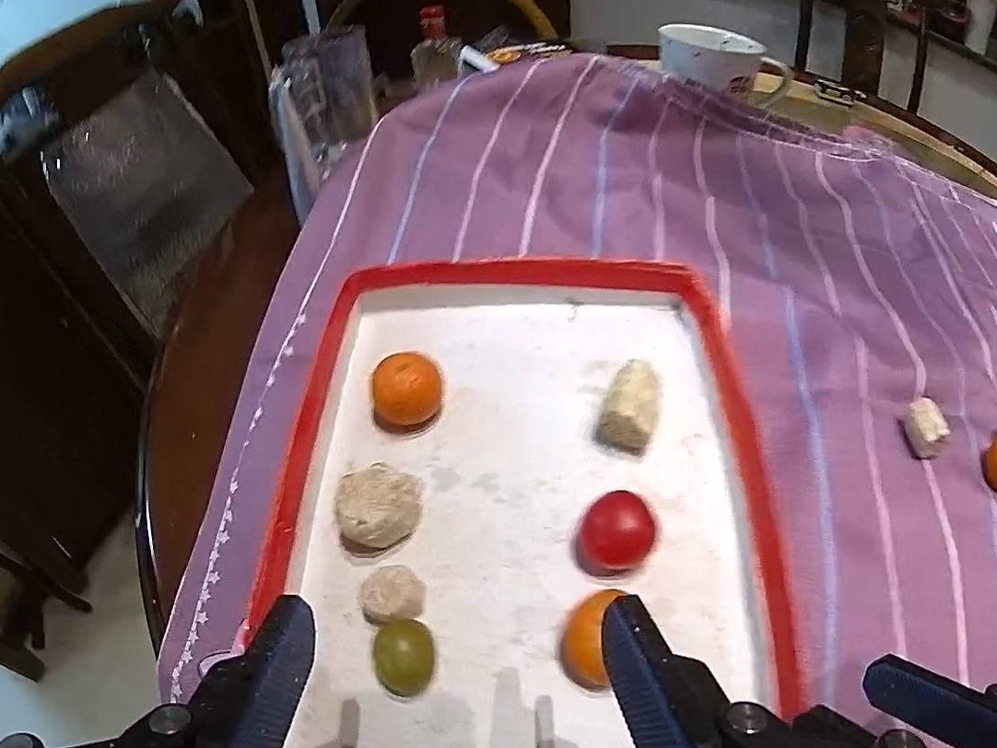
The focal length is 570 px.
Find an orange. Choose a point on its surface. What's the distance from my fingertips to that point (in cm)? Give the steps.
Where the fingertips would meet: at (458, 604), depth ≈ 13.1 cm
Orange: at (407, 379), depth ≈ 26.3 cm
Ahead = object depth − fingertip depth = 26.3 − 13.1 = 13.2 cm
Right of the fingertips ≈ -2.4 cm
Down from the fingertips ≈ -7.1 cm
Distance = √(ahead² + right² + down²) = √(13.2² + (-2.4)² + (-7.1)²) = 15.2 cm
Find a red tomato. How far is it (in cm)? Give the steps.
Location: (617, 529)
Edge pixels: (617, 491), (617, 571)
Size in pixels = 571 − 491 = 80 px
Actual size ≈ 3.2 cm
Depth = focal length × actual size / size in pixels = 570 × 3.2 / 80 = 22.8 cm
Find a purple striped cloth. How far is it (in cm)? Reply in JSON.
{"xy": [868, 284], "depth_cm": 31.6}
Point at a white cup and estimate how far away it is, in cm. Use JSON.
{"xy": [720, 59], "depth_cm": 36.9}
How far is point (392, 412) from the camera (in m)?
0.27
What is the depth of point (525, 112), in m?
0.39
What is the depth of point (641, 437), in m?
0.25
